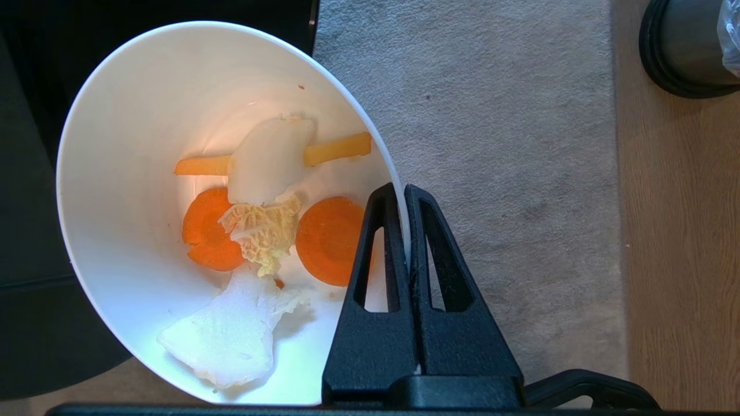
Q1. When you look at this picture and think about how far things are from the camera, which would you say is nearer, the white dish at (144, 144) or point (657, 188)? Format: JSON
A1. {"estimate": "white dish at (144, 144)"}

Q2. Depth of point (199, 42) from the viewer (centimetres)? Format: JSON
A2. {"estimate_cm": 11.1}

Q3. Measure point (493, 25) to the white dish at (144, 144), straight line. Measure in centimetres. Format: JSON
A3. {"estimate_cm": 68.3}

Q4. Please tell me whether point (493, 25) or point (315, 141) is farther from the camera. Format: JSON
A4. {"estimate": "point (493, 25)"}

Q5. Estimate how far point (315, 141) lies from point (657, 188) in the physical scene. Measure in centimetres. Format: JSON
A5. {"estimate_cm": 78.4}

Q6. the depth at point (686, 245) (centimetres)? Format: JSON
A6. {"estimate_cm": 71.2}

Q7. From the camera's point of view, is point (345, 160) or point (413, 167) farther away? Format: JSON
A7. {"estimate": "point (413, 167)"}

